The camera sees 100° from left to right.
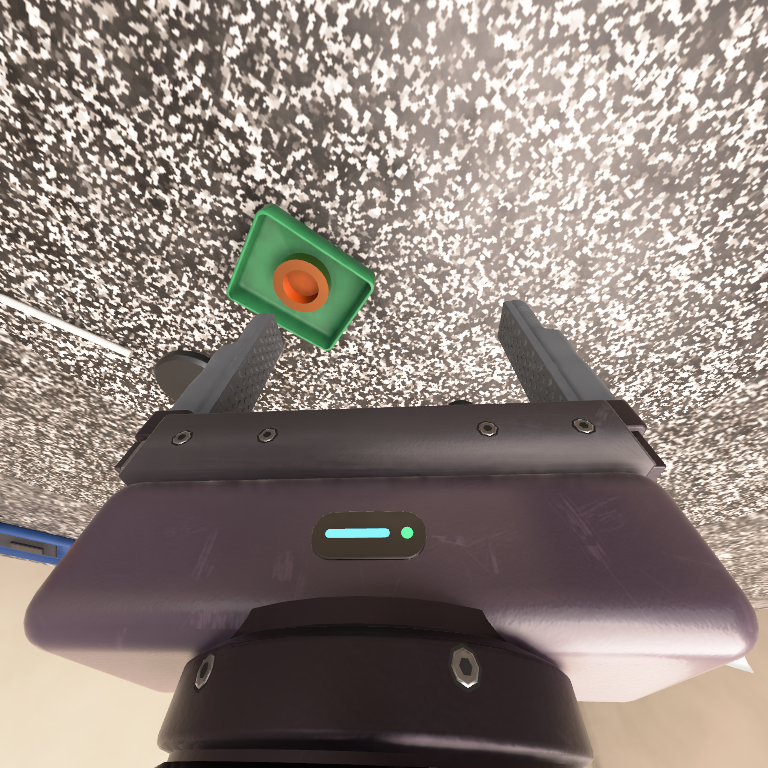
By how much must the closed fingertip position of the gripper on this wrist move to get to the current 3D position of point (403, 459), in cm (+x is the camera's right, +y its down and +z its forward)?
(0.2, 4.5, -9.5)

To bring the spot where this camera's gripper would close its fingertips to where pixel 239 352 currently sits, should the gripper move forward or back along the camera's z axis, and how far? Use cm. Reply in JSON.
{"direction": "back", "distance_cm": 3.1}

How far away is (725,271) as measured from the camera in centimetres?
31.8

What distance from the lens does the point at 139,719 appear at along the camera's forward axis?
37.47 inches

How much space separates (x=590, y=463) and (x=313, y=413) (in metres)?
0.061

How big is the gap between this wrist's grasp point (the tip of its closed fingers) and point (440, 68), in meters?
0.213

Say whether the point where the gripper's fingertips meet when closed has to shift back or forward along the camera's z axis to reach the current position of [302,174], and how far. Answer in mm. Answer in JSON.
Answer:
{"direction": "forward", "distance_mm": 115}

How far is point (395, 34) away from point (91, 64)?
0.224 metres

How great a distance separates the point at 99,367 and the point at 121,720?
1186 millimetres

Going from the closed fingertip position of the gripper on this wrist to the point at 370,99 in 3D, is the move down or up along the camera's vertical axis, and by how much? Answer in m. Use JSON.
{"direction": "up", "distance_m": 0.186}

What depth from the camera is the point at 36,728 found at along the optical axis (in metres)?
0.847

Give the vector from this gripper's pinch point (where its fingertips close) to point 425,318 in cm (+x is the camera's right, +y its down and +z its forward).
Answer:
(4.6, -4.5, 20.4)

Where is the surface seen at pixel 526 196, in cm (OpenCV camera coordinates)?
(12.6, -16.5, 28.1)

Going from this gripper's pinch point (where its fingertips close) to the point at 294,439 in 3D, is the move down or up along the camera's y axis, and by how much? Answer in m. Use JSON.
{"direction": "down", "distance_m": 0.042}

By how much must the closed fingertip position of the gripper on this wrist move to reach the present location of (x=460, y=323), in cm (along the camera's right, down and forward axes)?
(8.6, -4.0, 20.7)

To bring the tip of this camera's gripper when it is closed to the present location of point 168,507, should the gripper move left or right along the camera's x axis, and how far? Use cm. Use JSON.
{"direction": "left", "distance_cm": 4.2}

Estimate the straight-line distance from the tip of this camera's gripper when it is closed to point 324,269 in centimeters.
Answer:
19.0

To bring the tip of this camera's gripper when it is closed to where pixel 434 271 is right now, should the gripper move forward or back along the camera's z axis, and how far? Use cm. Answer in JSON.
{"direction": "forward", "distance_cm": 16.8}

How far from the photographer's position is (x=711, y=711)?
1.487 m

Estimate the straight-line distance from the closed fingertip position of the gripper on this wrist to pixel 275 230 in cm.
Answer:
21.3
